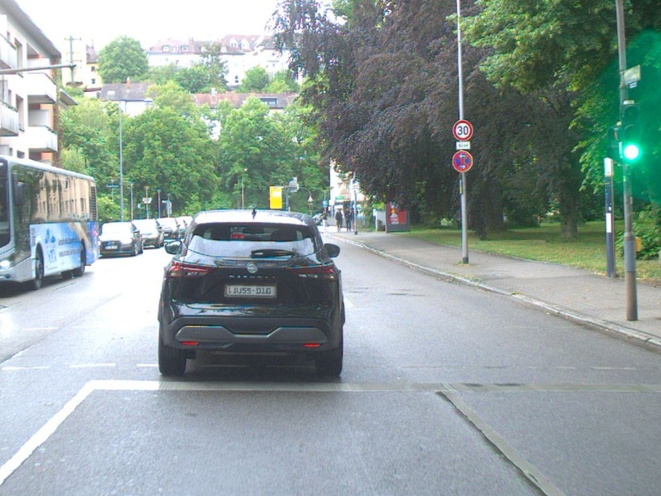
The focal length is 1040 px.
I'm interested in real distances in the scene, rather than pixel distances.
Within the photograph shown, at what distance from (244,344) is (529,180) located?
3238 centimetres

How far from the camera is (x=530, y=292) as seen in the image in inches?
818

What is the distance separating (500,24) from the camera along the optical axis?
1039 inches

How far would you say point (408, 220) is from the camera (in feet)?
220

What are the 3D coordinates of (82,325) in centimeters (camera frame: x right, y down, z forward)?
(-360, 108, 1508)

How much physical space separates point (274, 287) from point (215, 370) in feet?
3.24

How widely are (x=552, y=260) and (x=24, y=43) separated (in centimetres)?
3651

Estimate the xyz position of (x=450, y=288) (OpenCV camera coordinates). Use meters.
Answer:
(2.62, 0.85, 23.04)

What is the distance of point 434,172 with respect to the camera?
2267 inches

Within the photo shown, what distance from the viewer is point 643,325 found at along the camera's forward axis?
48.3 ft

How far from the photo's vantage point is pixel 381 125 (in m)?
46.7

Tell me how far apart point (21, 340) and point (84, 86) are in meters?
14.7

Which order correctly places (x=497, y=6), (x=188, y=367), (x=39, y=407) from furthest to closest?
1. (x=497, y=6)
2. (x=188, y=367)
3. (x=39, y=407)

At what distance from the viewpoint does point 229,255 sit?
30.9 feet

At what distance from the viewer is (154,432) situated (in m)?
7.72

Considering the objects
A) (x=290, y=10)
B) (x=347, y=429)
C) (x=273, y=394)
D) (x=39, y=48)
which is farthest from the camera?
(x=39, y=48)

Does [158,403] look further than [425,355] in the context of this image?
No

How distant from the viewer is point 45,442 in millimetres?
7246

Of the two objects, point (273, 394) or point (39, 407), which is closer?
point (39, 407)

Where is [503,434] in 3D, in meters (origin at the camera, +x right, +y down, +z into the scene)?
(1.25, 1.29, 7.70)

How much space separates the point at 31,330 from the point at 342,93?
42.7 metres

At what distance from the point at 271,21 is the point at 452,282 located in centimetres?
3332

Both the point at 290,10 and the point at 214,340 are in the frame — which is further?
the point at 290,10
